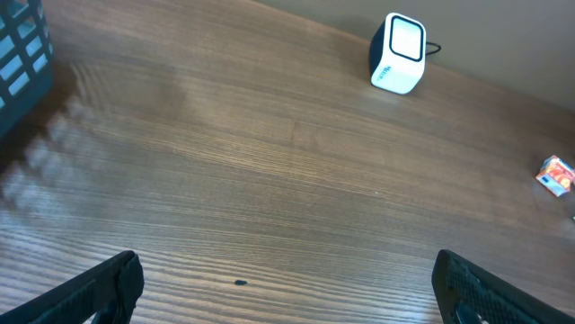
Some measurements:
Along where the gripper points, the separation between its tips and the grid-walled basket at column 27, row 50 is 23.6 centimeters.
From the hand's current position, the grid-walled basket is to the left.
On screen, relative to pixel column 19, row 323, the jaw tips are higher.
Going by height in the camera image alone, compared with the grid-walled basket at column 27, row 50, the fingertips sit lower.
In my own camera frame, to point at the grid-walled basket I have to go up.
